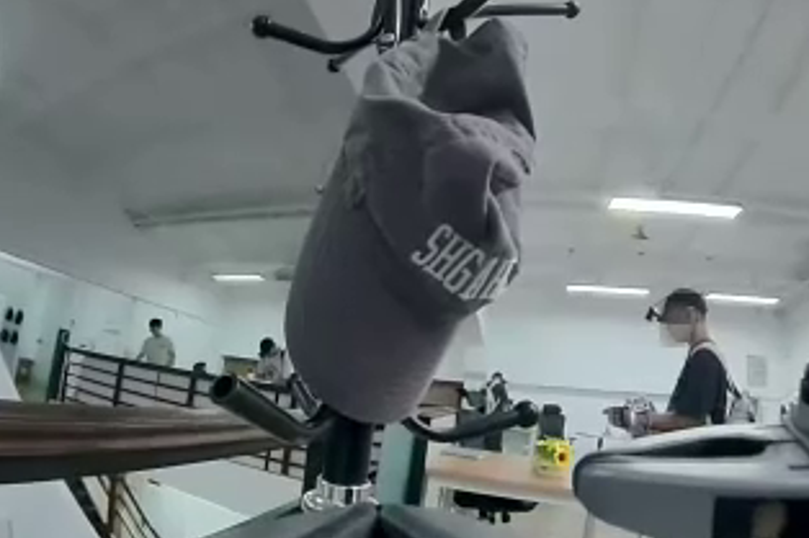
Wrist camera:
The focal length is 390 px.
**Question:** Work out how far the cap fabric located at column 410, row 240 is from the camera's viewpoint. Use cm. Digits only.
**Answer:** 19.1

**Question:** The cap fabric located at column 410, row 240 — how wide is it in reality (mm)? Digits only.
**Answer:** 111

